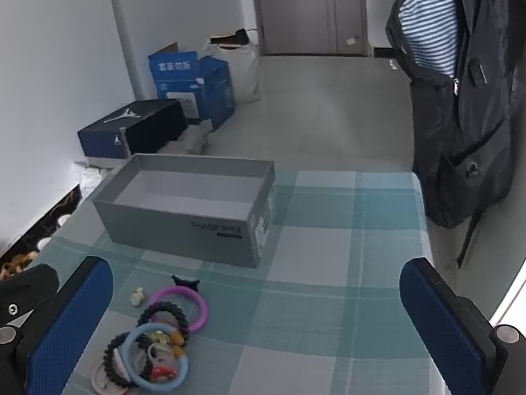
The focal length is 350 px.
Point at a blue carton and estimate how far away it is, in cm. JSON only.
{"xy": [185, 77], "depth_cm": 146.4}
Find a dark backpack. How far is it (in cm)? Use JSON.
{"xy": [455, 32], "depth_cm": 42.4}
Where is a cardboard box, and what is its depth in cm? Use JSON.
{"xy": [144, 125], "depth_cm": 114.0}
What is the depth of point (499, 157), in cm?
41.5
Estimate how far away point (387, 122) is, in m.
1.467
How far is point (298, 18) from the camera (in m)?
2.430
